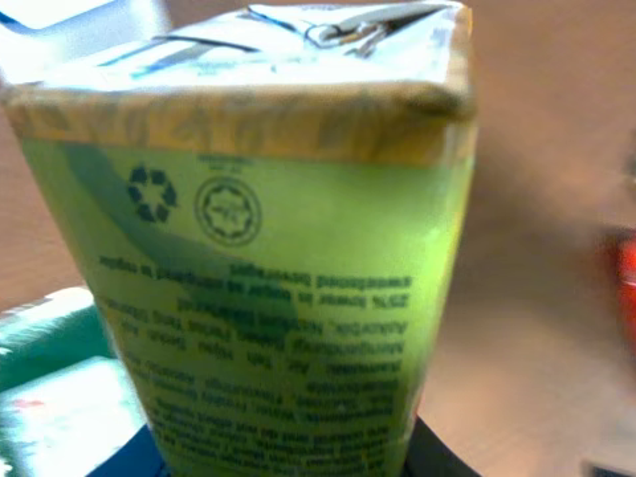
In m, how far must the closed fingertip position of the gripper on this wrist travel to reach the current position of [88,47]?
0.215

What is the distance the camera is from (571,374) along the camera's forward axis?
39.6 centimetres

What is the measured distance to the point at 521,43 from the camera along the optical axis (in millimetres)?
397

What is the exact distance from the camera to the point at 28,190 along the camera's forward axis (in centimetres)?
25.5

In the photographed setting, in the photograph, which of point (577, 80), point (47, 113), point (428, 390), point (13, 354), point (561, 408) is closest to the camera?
point (47, 113)

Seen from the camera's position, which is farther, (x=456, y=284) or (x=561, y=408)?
(x=561, y=408)

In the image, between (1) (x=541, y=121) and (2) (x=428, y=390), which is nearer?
(2) (x=428, y=390)

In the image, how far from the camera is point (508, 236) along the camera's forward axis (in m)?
0.380

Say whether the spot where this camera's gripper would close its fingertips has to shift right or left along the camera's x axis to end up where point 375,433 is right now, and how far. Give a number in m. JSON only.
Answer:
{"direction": "right", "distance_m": 0.017}

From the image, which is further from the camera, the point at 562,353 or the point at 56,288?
the point at 562,353

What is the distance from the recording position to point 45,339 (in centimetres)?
25.0

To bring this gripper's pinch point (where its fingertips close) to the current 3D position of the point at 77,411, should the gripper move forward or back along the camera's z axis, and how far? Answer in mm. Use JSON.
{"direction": "forward", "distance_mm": 155}

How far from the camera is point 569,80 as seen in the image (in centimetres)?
41.4

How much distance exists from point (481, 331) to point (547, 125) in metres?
0.195

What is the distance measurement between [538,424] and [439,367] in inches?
4.38

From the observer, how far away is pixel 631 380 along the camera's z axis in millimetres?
419

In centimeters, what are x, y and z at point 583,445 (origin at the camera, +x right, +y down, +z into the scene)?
(23.2, 18.2, 39.6)

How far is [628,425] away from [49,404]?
48.0 centimetres

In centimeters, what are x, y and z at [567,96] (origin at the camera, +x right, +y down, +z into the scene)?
(22.7, -13.0, 41.2)

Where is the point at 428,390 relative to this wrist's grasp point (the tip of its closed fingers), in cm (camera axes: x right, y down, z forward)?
(9.6, 8.6, 25.2)

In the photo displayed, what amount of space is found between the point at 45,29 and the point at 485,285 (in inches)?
13.91

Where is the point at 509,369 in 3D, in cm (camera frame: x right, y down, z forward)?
(15.9, 10.9, 37.4)

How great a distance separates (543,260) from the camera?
1.288 ft

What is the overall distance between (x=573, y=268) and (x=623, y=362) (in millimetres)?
102

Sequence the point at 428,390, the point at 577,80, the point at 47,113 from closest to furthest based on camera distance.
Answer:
the point at 47,113, the point at 428,390, the point at 577,80

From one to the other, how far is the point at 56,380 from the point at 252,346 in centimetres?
26.0

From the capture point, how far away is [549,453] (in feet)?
1.258
